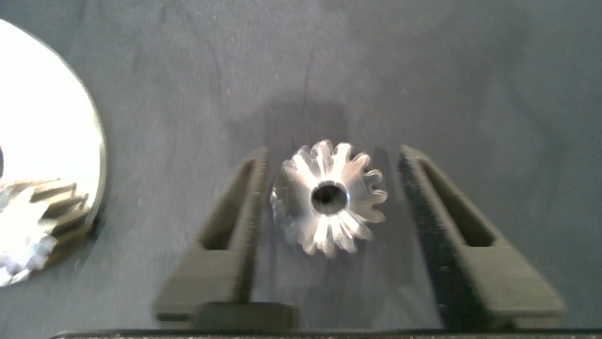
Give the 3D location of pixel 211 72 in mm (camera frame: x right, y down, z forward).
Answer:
(-48, -50, 157)

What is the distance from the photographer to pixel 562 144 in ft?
0.544

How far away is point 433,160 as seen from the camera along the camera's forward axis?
0.155m

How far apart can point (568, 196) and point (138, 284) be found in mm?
246

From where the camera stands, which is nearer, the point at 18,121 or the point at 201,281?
the point at 201,281

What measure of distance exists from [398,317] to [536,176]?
111 mm

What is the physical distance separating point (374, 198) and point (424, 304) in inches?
3.32

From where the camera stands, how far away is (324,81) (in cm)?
15.9

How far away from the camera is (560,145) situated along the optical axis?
0.545ft

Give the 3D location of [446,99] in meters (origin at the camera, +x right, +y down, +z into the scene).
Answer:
(0.075, -0.037, 0.161)

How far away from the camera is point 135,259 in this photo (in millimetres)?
169

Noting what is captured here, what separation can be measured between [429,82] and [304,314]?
146 millimetres

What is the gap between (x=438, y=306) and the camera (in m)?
0.087

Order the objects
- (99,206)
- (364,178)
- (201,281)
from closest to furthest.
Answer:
1. (201,281)
2. (364,178)
3. (99,206)

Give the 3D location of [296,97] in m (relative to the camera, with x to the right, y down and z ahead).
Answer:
(-0.004, -0.038, 0.159)

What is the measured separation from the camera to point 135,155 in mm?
161

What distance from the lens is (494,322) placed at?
0.205 feet

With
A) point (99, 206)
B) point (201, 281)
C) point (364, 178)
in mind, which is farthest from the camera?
point (99, 206)

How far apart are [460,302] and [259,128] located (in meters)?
0.120

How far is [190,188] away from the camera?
0.539ft

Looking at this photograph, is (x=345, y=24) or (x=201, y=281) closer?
(x=201, y=281)
